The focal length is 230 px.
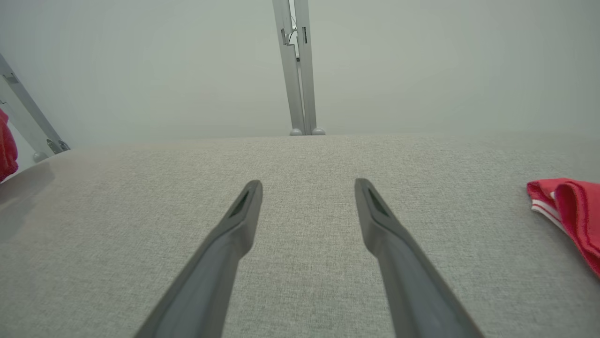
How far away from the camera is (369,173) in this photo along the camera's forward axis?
0.274m

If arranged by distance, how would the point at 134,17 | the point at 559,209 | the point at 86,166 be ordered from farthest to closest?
the point at 134,17 → the point at 86,166 → the point at 559,209

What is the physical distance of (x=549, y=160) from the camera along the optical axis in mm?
269

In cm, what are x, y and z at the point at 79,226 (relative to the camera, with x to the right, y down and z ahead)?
(-25.1, 6.7, 25.4)

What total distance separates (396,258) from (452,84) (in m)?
0.646

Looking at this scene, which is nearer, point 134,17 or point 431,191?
point 431,191

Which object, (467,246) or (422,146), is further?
(422,146)

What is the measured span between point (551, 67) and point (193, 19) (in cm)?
86.3

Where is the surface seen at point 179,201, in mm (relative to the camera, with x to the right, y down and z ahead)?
(-140, 39, 268)

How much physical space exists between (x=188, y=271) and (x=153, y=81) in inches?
31.69

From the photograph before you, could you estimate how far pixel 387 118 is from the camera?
2.102 feet

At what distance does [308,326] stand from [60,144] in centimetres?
126.6

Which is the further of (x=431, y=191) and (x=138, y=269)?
(x=431, y=191)

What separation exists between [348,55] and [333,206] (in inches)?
18.28

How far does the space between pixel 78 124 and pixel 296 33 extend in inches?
35.04

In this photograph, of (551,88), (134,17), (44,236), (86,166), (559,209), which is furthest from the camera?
(134,17)

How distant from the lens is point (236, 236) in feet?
0.263

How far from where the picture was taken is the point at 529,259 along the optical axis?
0.562ft

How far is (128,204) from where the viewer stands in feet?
0.900

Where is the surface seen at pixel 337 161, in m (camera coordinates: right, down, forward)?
(0.050, -0.008, 0.305)

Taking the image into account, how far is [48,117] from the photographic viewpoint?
84.8cm

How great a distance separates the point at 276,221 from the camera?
227mm

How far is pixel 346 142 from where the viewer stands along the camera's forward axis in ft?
1.178
